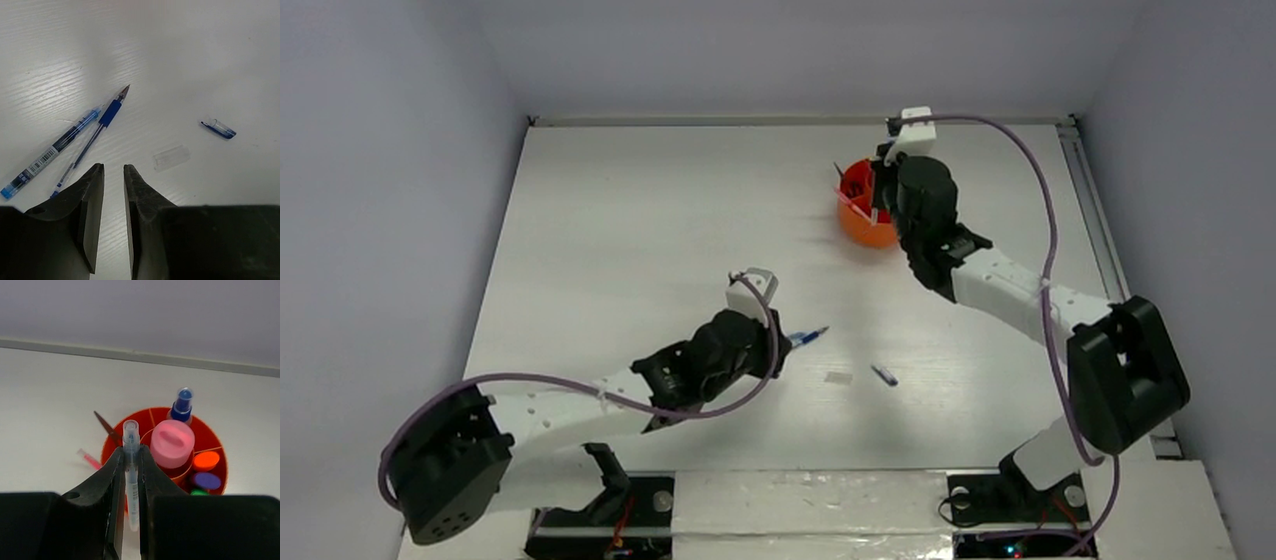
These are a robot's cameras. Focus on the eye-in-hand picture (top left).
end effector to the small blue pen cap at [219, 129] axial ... 10.2 centimetres
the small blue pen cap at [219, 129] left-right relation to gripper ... right
